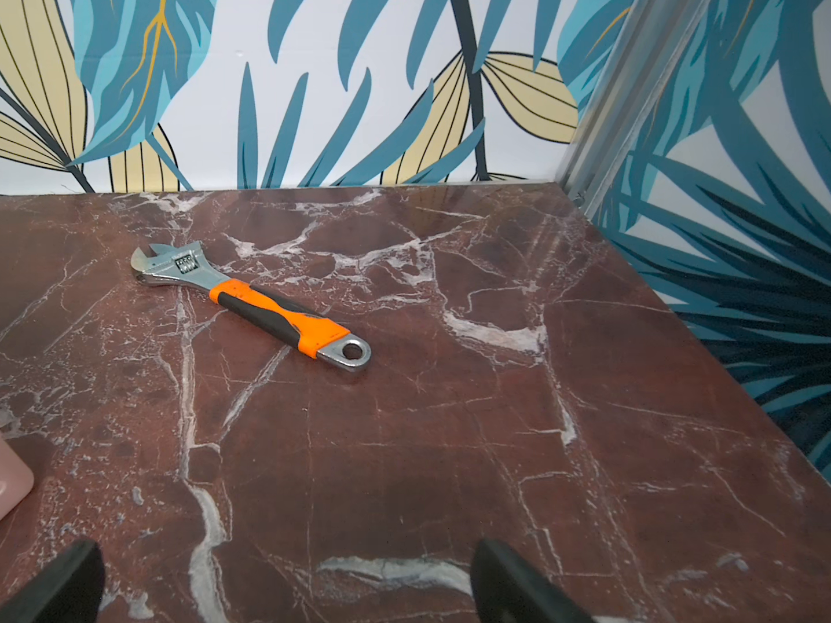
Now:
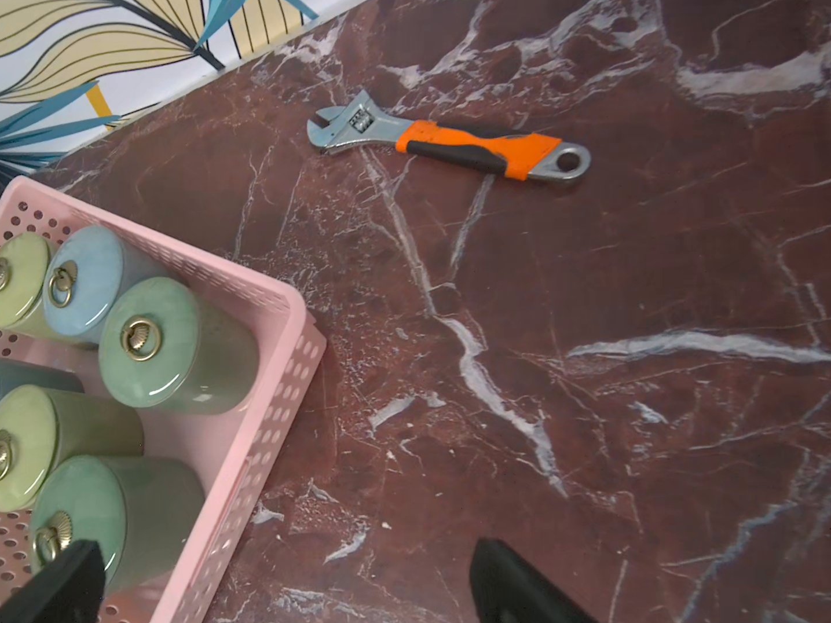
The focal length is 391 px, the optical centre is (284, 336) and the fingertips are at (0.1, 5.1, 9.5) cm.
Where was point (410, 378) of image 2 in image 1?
[122, 564]
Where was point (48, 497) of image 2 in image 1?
out of view
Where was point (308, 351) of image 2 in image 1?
out of view
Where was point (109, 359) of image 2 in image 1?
out of view
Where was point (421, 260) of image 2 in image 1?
[194, 411]
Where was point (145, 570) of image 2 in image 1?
out of view
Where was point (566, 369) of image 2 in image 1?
[313, 588]
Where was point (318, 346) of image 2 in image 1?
[9, 483]
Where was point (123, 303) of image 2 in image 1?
out of view
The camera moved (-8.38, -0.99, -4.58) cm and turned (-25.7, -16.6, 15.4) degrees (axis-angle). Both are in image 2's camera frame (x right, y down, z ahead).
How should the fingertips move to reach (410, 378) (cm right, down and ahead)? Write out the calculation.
Same point in image 1: (122, 564)
Lens distortion: small
Without the rotation = (122, 564) rotated by (25.7, 16.6, -15.4) degrees = (289, 376)
Parallax in x = 289 - 410 = -121 px
Pixels from centre = 289 - 284 = 5 px
Depth = (focal length * move right - pixels from centre * move ahead) / parallax = (391 * (-8.38) - 5 * (-4.58)) / (-121) = (-3276.58 - (-22.9)) / (-121) = -3253.68 / (-121) = 26.9 cm
Right of the camera ≈ 8.7 cm
Down from the camera ≈ 2.7 cm
Offset = (right, down, depth) - fingertips = (8.7, 2.7, 26.9) - (0.1, 5.1, 9.5) = (8.6, -2.4, 17.4) cm
Between the fingers? no
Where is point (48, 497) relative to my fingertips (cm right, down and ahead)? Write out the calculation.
Same point in image 1: out of view, so can't triangulate
Estimated depth ≈ 24.6 cm
Right of the camera ≈ -14.9 cm
Down from the camera ≈ 9.4 cm
Offset = (right, down, depth) - fingertips = (-14.9, 9.4, 24.6) - (0.1, 5.1, 9.5) = (-15.0, 4.3, 15.1) cm
Between the fingers? no
